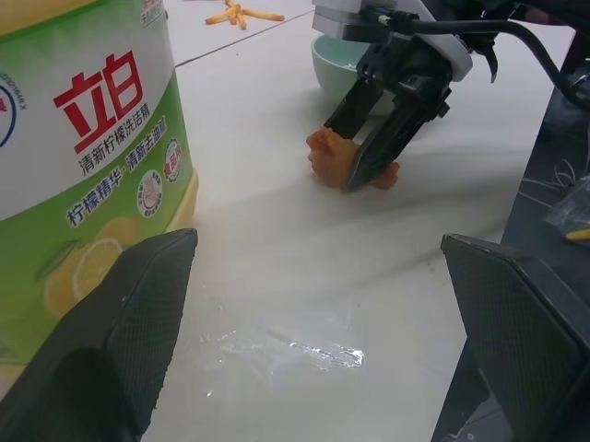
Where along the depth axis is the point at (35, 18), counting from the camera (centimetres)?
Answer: 9.1 centimetres.
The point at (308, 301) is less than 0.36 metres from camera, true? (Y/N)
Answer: Y.
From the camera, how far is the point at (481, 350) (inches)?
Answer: 3.2 inches.
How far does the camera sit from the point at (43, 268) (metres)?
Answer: 0.117 metres.
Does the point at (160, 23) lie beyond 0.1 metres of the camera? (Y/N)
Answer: Y.
